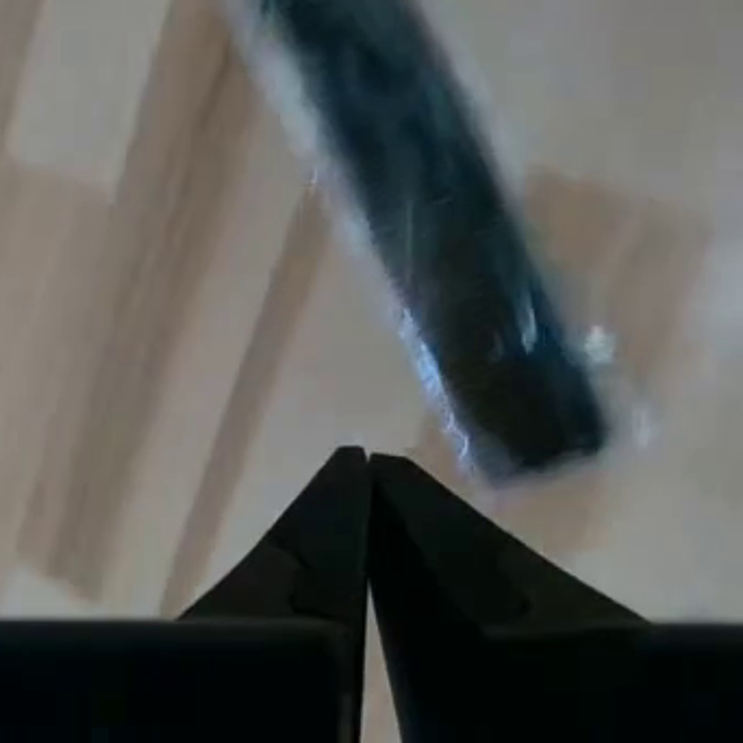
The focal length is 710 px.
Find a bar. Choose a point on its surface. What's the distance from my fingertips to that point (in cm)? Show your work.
Where the fingertips would meet: at (368, 475), depth ≈ 10.9 cm
Bar: at (442, 266), depth ≈ 14.6 cm
Forward = object depth - fingertip depth = 14.6 - 10.9 = 3.7 cm
Right of the fingertips ≈ 1.9 cm
Down from the fingertips ≈ -3.7 cm
Distance = sqrt(forward^2 + right^2 + down^2) = sqrt(3.7^2 + 1.9^2 + (-3.7)^2) = 5.6 cm
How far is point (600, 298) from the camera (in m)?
0.139
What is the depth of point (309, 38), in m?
0.147
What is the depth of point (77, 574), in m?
0.183
